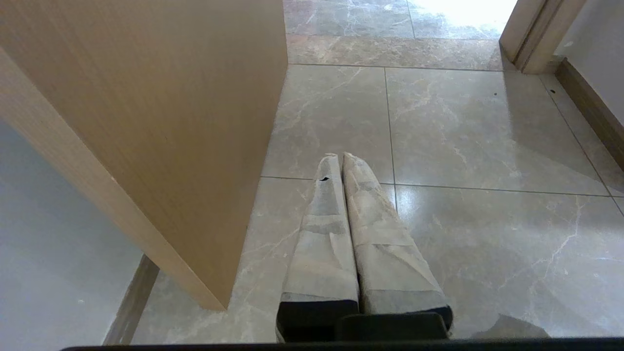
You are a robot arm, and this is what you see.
the spot at <39, 274> distance from lens: 19.1 inches
the spot at <273, 72> range from camera: 42.1 inches
the spot at <202, 100> depth estimate: 21.0 inches
estimated depth of the spot at <528, 314>: 27.8 inches
depth order the spot at <232, 278> vs the spot at <591, 82> - farther: The spot at <591, 82>
the spot at <173, 21> range from camera: 16.9 inches
